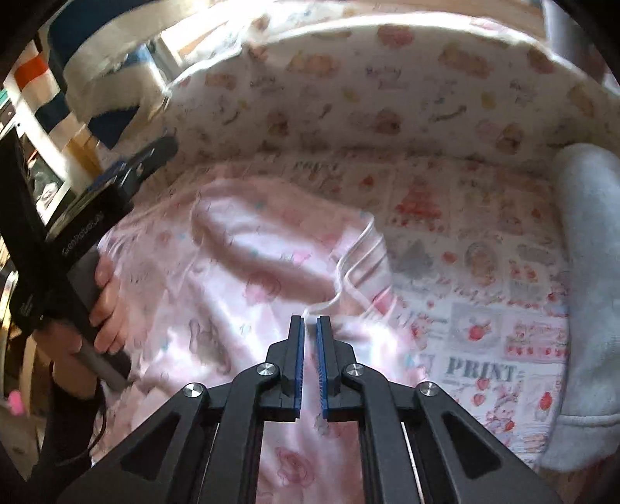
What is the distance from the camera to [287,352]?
0.290ft

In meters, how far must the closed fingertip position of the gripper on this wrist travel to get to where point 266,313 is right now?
0.05

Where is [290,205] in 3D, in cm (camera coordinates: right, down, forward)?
(-1.8, -5.2, 21.4)

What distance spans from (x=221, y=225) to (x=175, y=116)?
228mm

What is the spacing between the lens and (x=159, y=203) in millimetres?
347

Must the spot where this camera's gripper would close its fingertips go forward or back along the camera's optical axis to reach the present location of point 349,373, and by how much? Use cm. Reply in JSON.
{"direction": "back", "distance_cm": 5.6}

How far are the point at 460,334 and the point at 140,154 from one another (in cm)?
23.3

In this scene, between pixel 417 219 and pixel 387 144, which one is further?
pixel 387 144

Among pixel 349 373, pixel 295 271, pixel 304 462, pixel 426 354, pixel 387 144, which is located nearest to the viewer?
pixel 349 373

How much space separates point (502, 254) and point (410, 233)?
81 millimetres

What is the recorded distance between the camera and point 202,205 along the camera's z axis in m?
0.21

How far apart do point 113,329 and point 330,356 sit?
6.85 inches

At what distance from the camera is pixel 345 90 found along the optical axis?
0.18 m

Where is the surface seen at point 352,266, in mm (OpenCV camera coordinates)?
(28, 3, 159)

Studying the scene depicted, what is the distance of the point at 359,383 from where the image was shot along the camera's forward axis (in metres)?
0.07

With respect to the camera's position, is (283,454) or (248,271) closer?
(283,454)

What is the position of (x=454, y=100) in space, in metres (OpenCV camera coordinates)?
(0.129, -0.143, 0.147)

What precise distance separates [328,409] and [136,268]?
0.985 feet

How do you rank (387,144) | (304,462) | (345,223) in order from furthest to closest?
(387,144) > (345,223) > (304,462)

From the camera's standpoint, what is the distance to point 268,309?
0.17 meters

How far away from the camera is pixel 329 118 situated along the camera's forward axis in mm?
212

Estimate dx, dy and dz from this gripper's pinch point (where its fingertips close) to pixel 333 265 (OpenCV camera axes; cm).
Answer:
(1.5, -3.4, 3.8)

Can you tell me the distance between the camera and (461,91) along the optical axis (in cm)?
13.5

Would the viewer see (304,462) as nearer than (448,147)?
Yes

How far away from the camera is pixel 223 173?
0.29m

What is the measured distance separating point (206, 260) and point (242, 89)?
18.9 centimetres

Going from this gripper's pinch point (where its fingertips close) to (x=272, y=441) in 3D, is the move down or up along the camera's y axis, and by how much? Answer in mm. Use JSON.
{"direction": "down", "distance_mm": 73}
